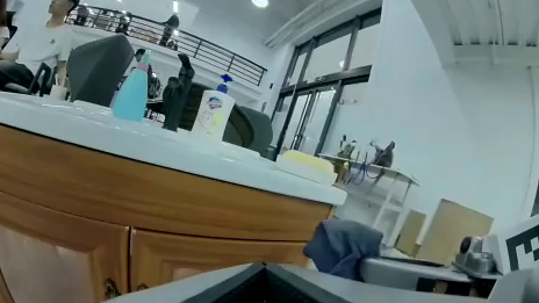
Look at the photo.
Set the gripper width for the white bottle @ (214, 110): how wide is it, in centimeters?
It's about 8.4cm across.
